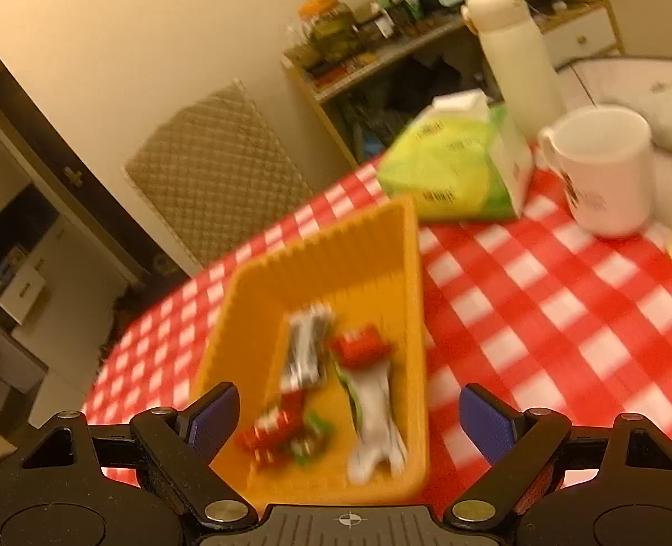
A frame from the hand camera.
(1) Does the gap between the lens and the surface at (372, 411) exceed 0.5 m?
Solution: No
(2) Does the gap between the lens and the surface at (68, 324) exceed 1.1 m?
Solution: Yes
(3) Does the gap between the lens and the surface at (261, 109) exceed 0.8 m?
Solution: Yes
